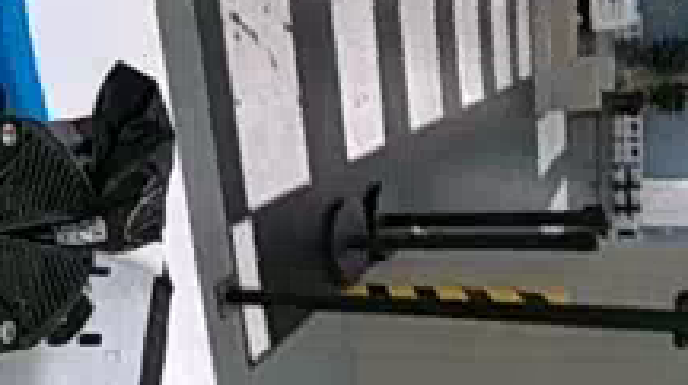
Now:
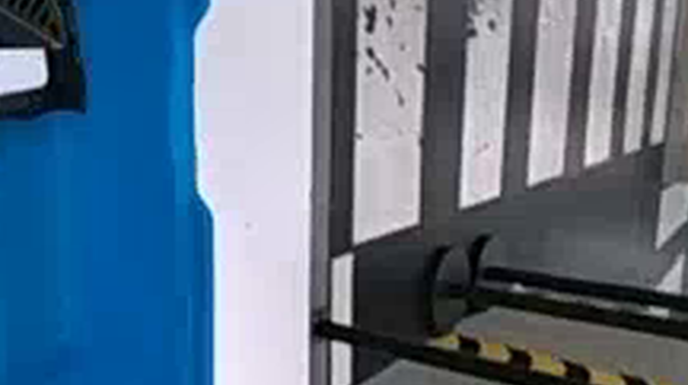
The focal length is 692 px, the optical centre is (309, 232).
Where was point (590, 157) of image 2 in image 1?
[467, 96]
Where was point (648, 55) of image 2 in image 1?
out of view
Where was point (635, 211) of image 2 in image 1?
[516, 143]
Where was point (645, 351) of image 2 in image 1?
[538, 268]
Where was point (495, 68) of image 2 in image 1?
[362, 20]
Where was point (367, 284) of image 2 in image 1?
[270, 247]
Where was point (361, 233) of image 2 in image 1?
[256, 198]
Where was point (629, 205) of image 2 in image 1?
[509, 138]
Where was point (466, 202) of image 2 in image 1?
[354, 154]
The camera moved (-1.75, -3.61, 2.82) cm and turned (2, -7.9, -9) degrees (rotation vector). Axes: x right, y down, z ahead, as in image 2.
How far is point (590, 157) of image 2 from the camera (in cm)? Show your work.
In image 1: (467, 96)
Lens distortion: small
With the camera's turn undone = (467, 96) rotated by (-2, 7.9, 9) degrees = (588, 150)
Parallax in y = 150 − 157 = -7 px, too small to triangulate
Depth ≈ 400.3 cm
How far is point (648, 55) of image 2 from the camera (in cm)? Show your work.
In image 1: out of view, so can't triangulate
Depth ≈ 490.0 cm
